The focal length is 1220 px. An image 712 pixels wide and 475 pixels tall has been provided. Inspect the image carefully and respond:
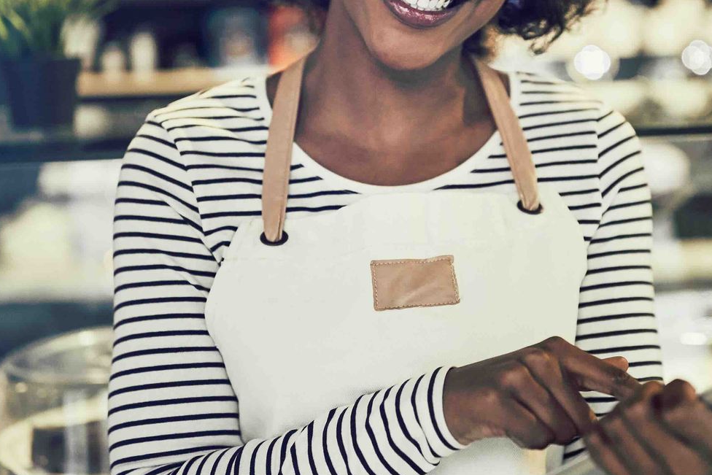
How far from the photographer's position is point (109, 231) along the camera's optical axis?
1.54 metres

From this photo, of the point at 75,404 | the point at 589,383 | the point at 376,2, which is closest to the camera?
the point at 589,383

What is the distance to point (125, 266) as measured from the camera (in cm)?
99

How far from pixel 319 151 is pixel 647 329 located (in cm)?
32

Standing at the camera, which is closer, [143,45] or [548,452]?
[548,452]

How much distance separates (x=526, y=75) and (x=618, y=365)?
0.40m

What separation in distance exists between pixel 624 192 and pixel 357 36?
0.91ft

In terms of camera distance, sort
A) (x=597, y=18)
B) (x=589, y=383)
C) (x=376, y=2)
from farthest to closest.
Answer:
(x=597, y=18) → (x=376, y=2) → (x=589, y=383)

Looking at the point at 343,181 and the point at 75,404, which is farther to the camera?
the point at 75,404

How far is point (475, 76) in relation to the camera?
1.14 m

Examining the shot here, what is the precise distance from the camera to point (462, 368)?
2.84 ft

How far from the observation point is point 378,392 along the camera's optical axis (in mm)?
913

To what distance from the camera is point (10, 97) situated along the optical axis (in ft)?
5.21

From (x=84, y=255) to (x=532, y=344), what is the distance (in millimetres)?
781

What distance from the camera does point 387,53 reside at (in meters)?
0.99

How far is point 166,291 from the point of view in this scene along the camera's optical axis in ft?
3.25

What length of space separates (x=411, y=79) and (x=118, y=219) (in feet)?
0.92

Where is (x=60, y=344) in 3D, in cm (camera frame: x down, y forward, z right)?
(13, 151, -35)

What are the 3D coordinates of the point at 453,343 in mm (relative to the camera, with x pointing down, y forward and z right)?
(87, 1004, 80)

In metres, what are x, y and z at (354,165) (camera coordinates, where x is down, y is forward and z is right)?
(-0.06, 1.06, 0.00)

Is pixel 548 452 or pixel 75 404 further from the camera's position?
pixel 75 404

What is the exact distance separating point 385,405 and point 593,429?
0.19 meters

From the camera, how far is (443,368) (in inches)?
34.6
